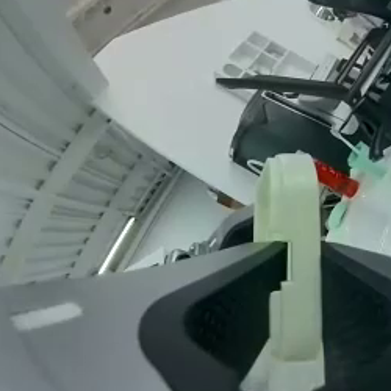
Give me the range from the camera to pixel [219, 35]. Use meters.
2.91 meters
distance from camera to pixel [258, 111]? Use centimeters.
146 centimeters
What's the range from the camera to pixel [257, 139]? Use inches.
61 inches
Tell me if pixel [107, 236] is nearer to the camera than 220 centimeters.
no
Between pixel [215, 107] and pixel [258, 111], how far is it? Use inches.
52 inches
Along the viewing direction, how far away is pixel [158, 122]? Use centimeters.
213 centimeters
